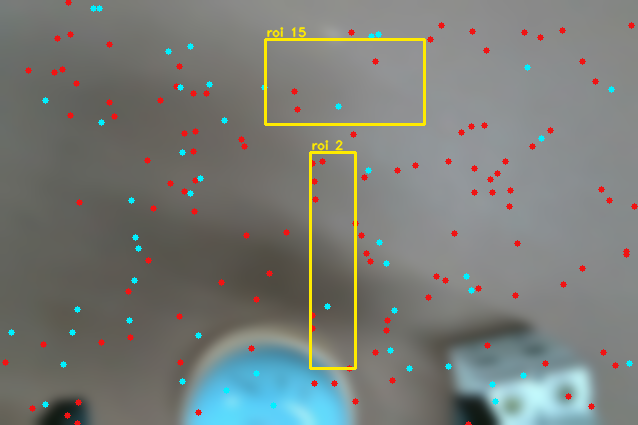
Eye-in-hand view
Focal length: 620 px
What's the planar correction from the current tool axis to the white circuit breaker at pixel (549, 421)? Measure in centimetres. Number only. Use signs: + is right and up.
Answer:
9, -2
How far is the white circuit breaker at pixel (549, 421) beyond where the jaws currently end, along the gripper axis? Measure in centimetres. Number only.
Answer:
3
